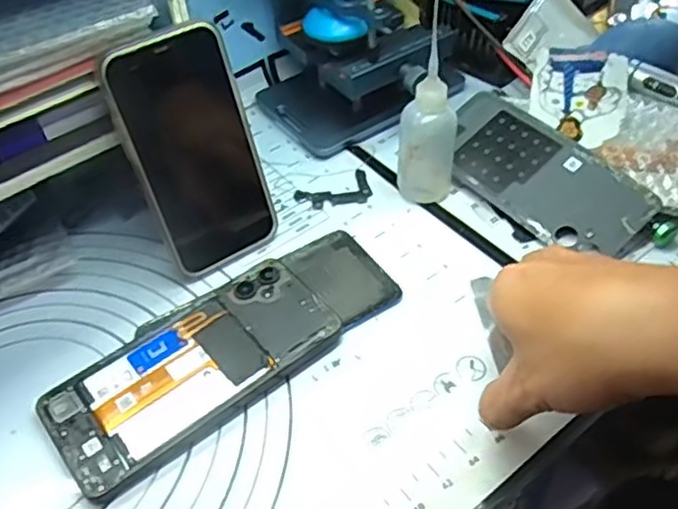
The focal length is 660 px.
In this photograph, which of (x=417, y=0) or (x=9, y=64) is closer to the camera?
(x=9, y=64)

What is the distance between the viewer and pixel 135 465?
13.36 inches

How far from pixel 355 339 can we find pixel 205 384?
0.300 ft

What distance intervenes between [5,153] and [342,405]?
0.767ft

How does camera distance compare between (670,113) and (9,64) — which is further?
(670,113)

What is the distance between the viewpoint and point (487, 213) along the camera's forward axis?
18.39 inches

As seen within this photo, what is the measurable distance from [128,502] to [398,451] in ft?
0.458

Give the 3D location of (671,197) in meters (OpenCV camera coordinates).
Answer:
(0.220, -0.038, 0.439)

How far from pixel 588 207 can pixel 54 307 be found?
353 millimetres

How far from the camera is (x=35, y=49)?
0.343m

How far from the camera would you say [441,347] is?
1.294 ft

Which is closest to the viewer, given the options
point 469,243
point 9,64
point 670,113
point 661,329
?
point 661,329

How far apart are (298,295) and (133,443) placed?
0.126 metres

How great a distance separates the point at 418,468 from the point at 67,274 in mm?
256

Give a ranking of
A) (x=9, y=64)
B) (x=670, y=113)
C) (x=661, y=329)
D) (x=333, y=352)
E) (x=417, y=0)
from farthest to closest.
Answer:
(x=417, y=0) > (x=670, y=113) > (x=333, y=352) > (x=9, y=64) > (x=661, y=329)

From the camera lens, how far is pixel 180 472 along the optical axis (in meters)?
0.346

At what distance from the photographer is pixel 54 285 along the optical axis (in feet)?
1.406

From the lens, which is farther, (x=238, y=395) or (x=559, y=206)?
(x=559, y=206)

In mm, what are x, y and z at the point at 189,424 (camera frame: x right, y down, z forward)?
(-80, 90, 354)

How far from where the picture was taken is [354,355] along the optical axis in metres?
0.392

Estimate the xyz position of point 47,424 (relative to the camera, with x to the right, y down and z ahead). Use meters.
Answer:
(-0.157, 0.091, 0.358)

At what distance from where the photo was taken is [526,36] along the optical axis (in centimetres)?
56.2

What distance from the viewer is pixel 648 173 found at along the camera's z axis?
1.474 ft
